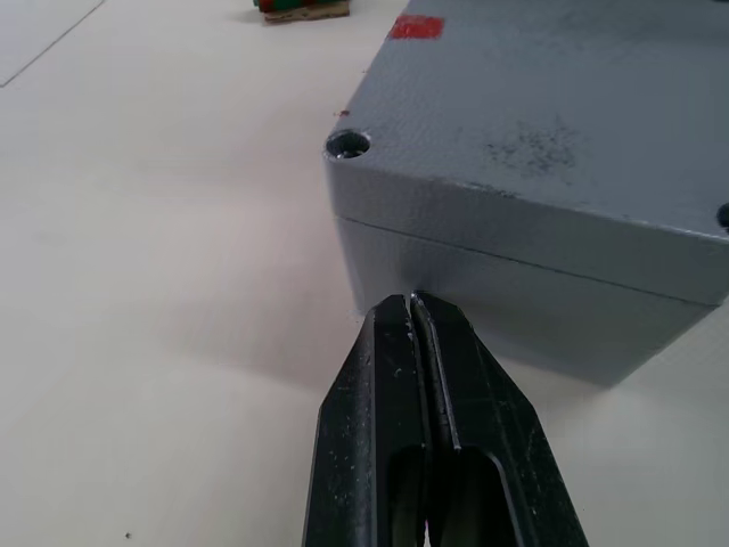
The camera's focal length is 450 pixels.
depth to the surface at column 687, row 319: 7.6 cm
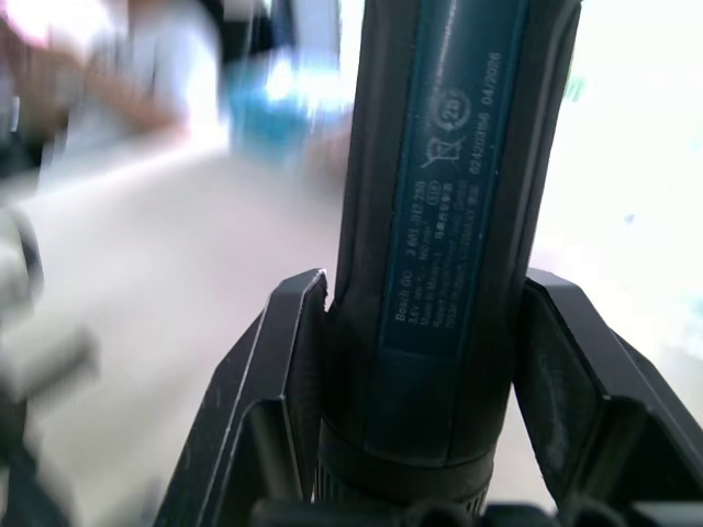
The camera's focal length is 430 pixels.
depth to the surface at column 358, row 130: 7.0 cm
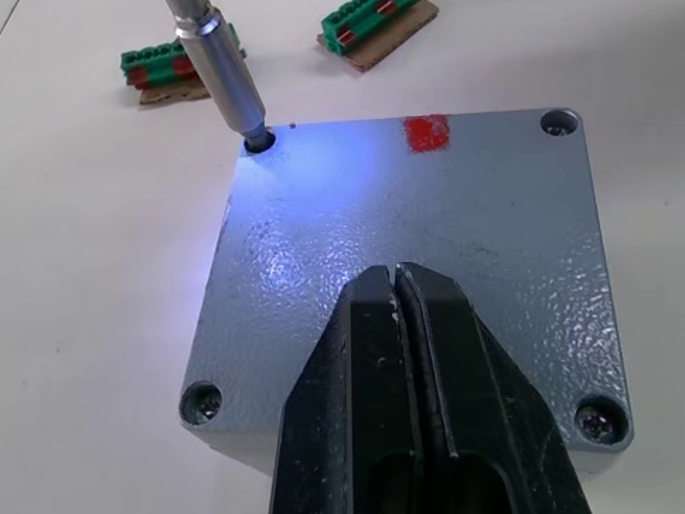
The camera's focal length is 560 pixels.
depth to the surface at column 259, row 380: 9.9 cm
